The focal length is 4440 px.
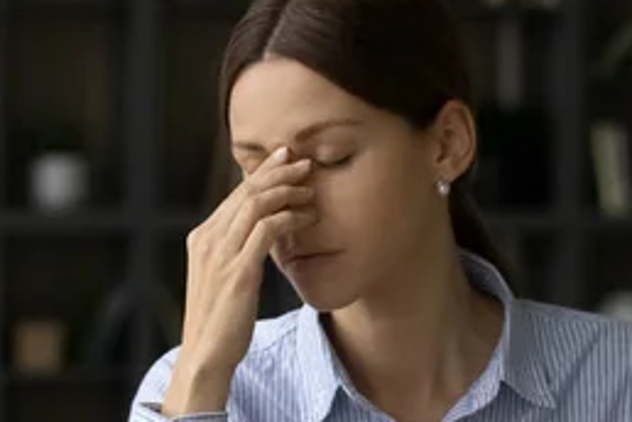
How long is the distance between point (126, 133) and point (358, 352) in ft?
23.9

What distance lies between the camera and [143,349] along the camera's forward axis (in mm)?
11070

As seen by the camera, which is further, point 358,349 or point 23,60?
point 23,60

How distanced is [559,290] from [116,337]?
46.0 inches

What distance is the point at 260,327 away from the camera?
4217 mm

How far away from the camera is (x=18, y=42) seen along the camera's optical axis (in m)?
11.3

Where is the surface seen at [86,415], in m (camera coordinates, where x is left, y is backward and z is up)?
(0.59, -11.44, -0.53)

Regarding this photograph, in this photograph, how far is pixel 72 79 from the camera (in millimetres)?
11346

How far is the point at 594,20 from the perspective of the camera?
459 inches

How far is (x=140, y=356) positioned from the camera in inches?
436

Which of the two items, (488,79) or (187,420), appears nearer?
(187,420)

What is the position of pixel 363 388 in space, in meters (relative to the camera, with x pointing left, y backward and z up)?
(-0.04, -4.04, -0.16)

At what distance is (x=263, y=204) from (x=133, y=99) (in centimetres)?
732

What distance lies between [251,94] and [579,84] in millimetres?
7421

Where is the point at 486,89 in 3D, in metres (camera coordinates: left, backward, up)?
(-0.45, -11.67, 0.32)

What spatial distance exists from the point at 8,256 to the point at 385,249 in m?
7.58

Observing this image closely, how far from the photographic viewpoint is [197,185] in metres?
11.4

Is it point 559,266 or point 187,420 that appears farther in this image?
point 559,266

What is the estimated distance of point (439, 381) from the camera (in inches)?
160

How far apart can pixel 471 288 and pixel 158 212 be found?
679 centimetres

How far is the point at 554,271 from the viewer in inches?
450
